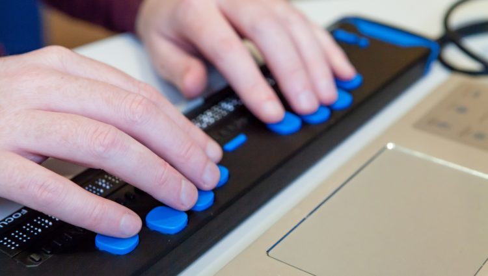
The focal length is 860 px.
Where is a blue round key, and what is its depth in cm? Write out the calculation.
Pixel: (116, 244)
Endpoints: (95, 243), (138, 243)
Span in pixels = 138 - 95 = 43 px
Actual span ~ 1.8 cm
Depth = focal length * actual span / span in pixels = 860 * 1.8 / 43 = 36.0 cm
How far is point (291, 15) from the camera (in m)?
0.497
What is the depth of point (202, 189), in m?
0.388
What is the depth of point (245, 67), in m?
0.460
